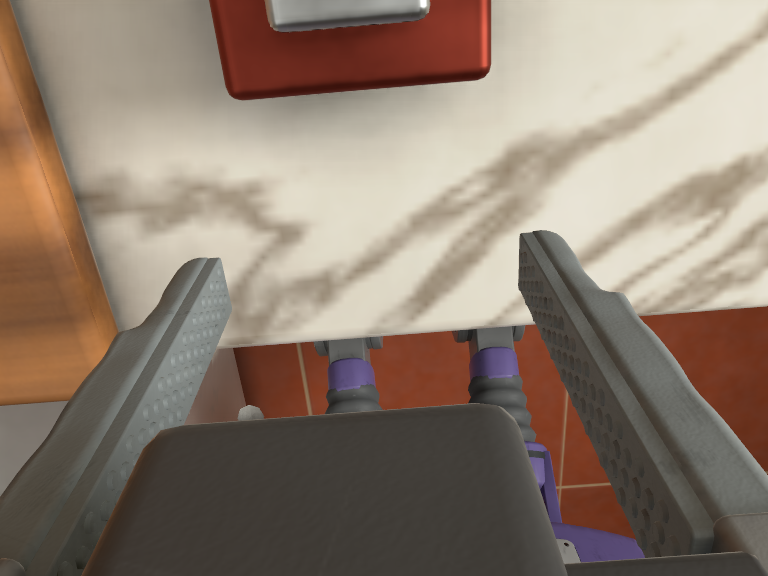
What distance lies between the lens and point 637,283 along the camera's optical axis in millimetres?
250

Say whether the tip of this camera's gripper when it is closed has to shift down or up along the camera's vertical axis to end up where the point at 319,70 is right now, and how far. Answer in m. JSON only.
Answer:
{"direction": "up", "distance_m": 0.051}

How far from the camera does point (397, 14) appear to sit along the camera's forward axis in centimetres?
13.1

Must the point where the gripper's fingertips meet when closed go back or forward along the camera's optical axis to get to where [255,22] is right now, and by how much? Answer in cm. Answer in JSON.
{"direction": "back", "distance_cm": 2.0}

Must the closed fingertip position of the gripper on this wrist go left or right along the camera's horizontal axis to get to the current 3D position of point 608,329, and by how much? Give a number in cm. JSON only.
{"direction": "right", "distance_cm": 4.6}

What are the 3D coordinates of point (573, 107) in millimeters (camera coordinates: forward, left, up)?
(217, -68, 65)

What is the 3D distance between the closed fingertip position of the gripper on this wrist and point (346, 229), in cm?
7.2

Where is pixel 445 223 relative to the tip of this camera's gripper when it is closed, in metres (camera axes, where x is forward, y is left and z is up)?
(0.068, -0.027, 0.021)

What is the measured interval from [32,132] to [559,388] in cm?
133.8

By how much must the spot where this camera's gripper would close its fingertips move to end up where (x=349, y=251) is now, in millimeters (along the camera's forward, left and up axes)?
(73, 10, 10)

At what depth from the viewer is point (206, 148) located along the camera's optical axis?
0.728ft

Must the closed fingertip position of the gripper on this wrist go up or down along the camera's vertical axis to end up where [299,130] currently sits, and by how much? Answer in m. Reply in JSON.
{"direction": "up", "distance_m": 0.053}

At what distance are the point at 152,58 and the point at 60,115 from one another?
1.60 inches

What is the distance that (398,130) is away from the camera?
220 mm

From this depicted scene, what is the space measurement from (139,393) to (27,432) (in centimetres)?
98.9

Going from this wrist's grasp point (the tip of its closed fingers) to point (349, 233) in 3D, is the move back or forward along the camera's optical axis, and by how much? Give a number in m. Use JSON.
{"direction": "forward", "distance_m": 0.070}

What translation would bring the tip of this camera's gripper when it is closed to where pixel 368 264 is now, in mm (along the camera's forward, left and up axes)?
(76, 3, 5)

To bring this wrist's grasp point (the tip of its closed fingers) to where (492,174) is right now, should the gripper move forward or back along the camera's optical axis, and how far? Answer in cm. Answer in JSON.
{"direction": "forward", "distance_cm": 6.0}

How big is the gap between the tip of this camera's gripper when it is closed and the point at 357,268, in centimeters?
7.7

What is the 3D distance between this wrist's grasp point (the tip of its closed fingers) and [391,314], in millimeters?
88
